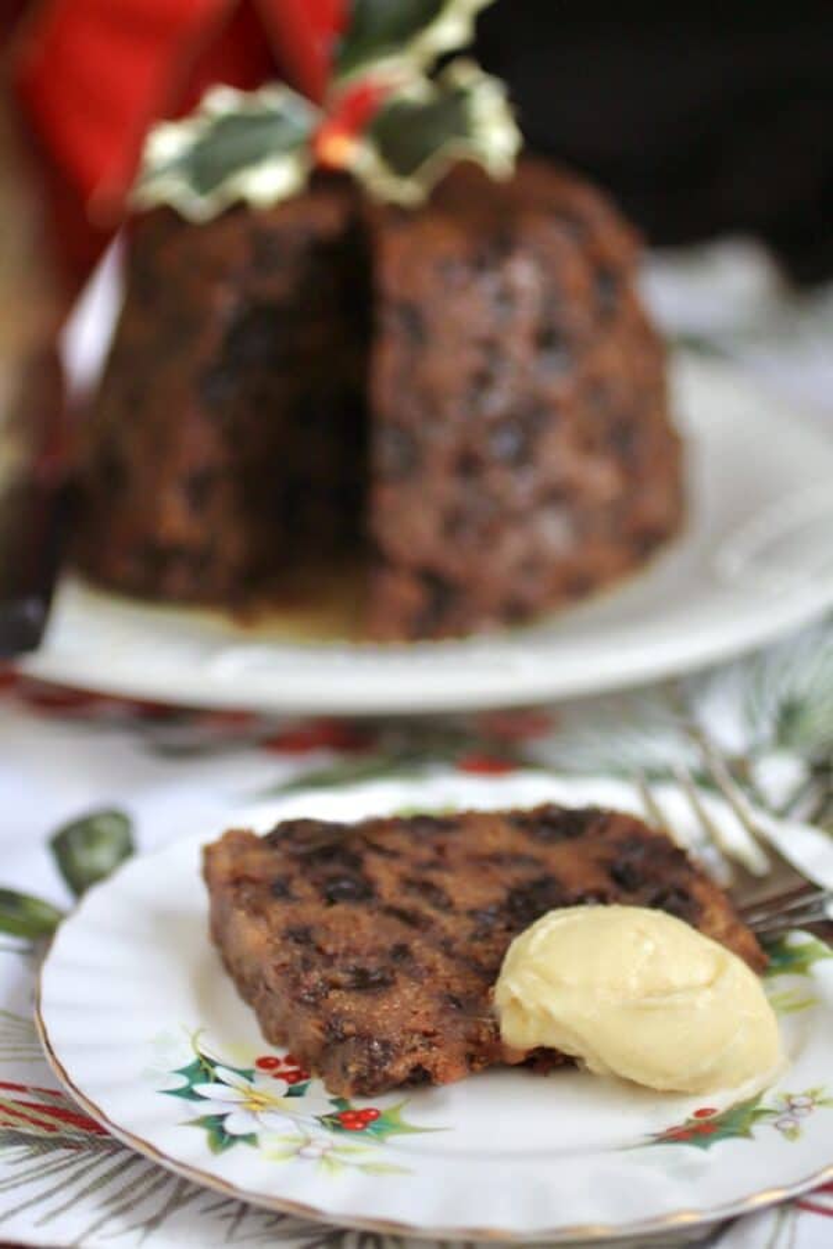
Q1. Can you estimate how far the artificial holly leaf near (229, 153) is from the dollop of brandy butter near (636, 1001)? (Unit: centimetres)
A1. 30.8 cm

Q2. depth from camera for the slice of christmas pudding
(Unit: centimetres)
A2. 48.0 cm

Q3. Is the artificial holly leaf near (229, 153) at less than 30 cm from the camera?
A3. no

Q4. Find the distance between the slice of christmas pudding near (425, 927) and the browned pudding crust near (385, 407). (Unit: centimetres)
A4. 22.4 cm

Q5. Which lies at the greater depth: the browned pudding crust near (385, 407) or the surface at (128, 934)?
A5. the browned pudding crust near (385, 407)

Q6. Guess how far the dollop of brandy butter is from the lens. (Unit: centimetres)
A6. 45.6 cm

Q7. If you stretched a string from the surface at (267, 224) straight to the surface at (456, 358), how long would it be? (Unit: centimetres)
A7. 6.3 cm

Q8. How far are the surface at (757, 430) and the surface at (128, 934) from each other? (Unit: centimetres)
A8. 32.9 cm

